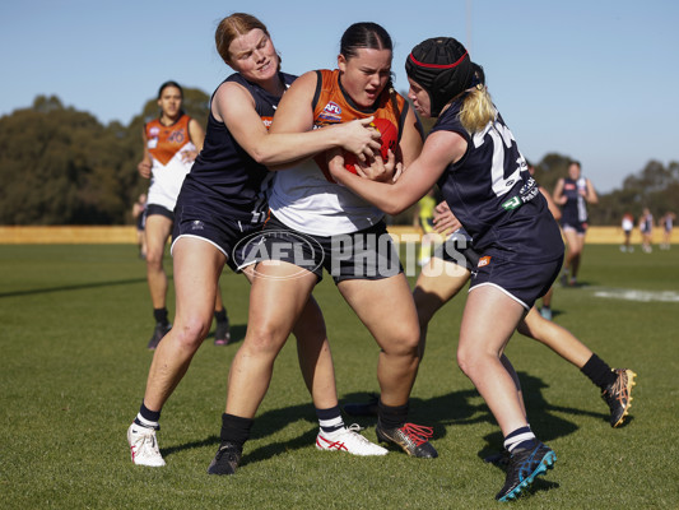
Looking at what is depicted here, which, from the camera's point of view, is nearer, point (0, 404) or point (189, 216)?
point (189, 216)

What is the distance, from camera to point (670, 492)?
3625mm

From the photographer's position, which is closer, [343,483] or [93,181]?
[343,483]

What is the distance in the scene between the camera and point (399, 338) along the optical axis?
423cm

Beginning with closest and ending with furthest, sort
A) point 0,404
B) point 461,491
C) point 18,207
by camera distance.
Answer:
1. point 461,491
2. point 0,404
3. point 18,207

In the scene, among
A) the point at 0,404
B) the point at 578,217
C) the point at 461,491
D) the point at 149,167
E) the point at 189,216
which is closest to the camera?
the point at 461,491

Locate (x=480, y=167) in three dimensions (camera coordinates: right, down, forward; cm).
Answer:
(67, -42, 373)

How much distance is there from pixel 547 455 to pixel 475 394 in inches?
101

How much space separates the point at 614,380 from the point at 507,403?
1784mm

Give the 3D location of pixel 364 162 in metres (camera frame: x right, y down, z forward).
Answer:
(0.12, -0.45, 3.84)

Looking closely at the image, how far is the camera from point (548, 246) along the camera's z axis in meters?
3.87

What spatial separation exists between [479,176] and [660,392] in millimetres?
3169

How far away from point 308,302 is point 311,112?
1.15m

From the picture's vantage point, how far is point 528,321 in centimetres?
528

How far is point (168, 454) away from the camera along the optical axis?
430 centimetres

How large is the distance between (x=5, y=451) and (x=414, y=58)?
2.95 m

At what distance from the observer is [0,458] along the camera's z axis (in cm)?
408

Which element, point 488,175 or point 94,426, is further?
point 94,426

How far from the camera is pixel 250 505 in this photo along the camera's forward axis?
135 inches

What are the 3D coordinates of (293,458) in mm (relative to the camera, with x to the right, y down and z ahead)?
(-248, 1100, 4258)

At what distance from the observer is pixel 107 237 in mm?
59715

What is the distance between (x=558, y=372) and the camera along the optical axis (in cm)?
678

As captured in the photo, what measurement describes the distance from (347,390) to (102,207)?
2912 inches
